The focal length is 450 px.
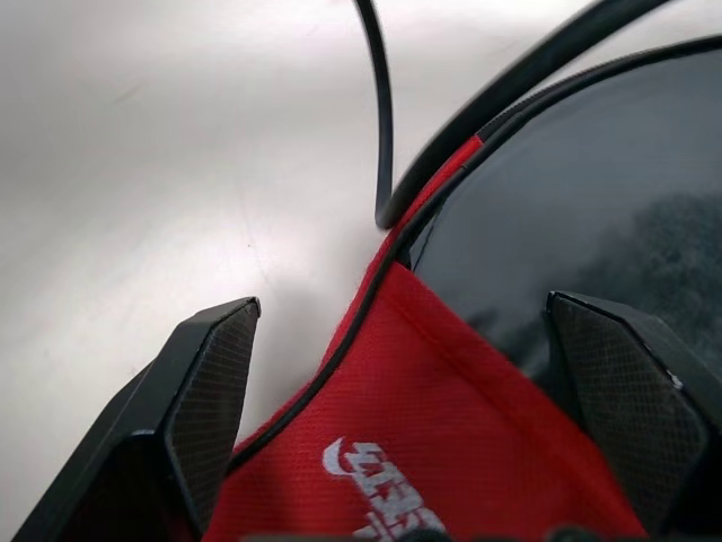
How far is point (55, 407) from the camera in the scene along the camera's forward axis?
0.403 feet

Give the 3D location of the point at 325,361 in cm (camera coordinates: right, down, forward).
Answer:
(-0.8, 2.4, 11.5)

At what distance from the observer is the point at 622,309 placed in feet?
0.261

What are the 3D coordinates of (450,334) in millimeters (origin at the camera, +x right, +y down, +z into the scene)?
(22, 15, 101)

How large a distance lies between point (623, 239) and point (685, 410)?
0.056 m

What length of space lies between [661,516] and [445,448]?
1.50 inches

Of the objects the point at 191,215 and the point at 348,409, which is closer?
the point at 348,409

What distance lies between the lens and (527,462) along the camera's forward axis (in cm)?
9.1

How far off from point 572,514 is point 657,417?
0.097 feet

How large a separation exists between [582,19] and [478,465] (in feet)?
0.290

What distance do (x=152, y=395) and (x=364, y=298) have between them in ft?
0.184

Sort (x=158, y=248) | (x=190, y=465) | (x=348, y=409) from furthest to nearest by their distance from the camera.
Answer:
(x=158, y=248) > (x=348, y=409) > (x=190, y=465)

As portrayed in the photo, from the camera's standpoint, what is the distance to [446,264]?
0.108 meters

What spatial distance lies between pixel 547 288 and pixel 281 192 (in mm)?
89

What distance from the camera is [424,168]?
0.089 metres

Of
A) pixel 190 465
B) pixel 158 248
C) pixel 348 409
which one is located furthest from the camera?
pixel 158 248

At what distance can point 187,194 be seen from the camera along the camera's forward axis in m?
0.157

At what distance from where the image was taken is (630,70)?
0.116 meters

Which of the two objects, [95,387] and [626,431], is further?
[95,387]

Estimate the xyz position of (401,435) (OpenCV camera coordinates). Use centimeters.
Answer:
(1.0, 3.5, 9.5)

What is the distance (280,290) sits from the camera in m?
0.132

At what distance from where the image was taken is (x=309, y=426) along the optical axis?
0.323ft
